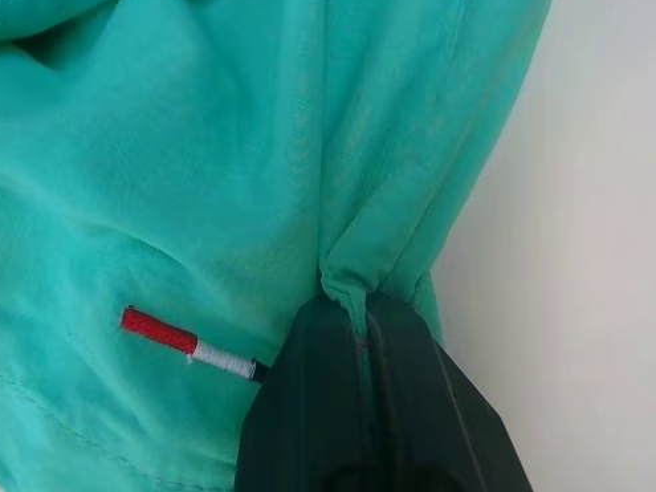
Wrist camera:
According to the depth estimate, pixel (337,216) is 9.0cm from the camera.
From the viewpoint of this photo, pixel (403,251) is 9.4cm away.
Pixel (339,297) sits 8.4cm from the camera.
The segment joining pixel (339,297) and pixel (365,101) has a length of 3.1cm.
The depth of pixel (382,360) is 7.4cm.
